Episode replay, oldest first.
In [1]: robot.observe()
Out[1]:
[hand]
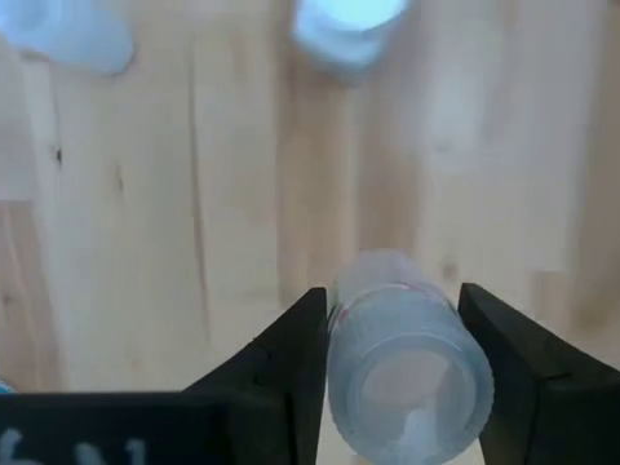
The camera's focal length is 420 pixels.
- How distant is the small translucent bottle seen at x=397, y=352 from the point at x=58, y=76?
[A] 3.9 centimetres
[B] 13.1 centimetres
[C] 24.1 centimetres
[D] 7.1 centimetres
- [C] 24.1 centimetres
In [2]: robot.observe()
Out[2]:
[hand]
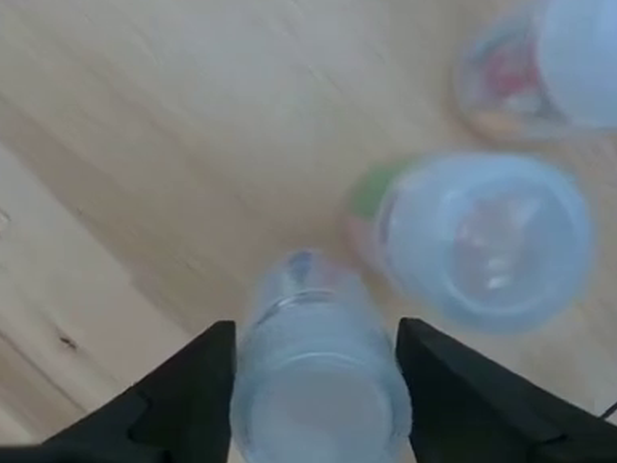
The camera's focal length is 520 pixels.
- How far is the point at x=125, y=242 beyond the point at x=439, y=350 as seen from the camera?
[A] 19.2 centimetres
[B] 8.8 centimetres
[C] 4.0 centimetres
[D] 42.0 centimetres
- [A] 19.2 centimetres
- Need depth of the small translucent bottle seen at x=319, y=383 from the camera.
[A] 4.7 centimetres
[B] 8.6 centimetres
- [B] 8.6 centimetres
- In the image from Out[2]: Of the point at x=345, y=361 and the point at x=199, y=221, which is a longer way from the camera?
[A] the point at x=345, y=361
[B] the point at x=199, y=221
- [B] the point at x=199, y=221
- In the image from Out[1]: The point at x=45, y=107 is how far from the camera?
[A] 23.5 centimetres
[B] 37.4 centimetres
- [A] 23.5 centimetres
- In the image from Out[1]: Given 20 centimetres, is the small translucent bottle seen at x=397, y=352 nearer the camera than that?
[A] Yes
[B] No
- [A] Yes
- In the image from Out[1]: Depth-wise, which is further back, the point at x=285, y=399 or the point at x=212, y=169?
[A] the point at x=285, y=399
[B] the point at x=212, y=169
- [B] the point at x=212, y=169
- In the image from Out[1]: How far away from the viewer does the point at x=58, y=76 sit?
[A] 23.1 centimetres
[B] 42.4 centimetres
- [A] 23.1 centimetres
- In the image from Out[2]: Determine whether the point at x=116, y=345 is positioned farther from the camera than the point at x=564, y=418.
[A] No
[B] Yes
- [B] Yes
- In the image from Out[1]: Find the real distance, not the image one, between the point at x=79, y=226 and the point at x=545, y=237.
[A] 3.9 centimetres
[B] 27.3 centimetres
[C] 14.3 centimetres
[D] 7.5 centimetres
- [B] 27.3 centimetres
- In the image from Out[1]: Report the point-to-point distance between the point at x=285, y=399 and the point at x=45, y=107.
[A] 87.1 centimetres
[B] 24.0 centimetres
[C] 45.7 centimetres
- [B] 24.0 centimetres
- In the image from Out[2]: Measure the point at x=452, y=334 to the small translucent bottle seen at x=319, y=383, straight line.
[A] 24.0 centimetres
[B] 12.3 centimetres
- [A] 24.0 centimetres
